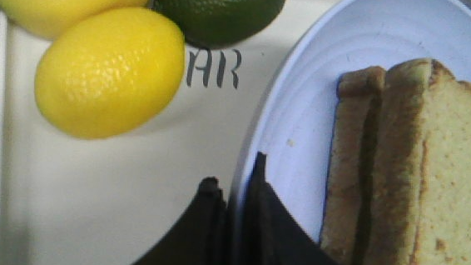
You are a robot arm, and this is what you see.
Input: Which side should I shove the tray at pixel (81, 206) from, left or right, so it slides out of the frame across the more distant side edge?
Output: Left
Input: If the bread at pixel (360, 87) and the whole lemon at pixel (109, 74) swapped places, which way would the bread at pixel (360, 87) have to move across the image, left or right?
Output: Left
Input: From the camera's angle, does the bread at pixel (360, 87) head right if it's pushed away from the whole lemon at pixel (109, 74)?
Output: Yes
